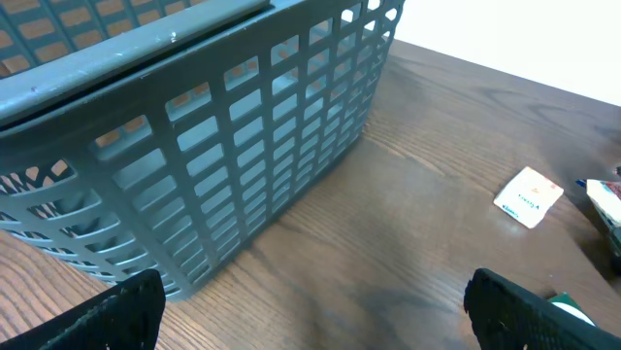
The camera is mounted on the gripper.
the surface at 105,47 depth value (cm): 10.8
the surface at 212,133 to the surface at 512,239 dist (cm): 36.8
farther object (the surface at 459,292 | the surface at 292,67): surface at 459,292
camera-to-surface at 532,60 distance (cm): 59.1
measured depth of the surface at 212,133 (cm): 19.1
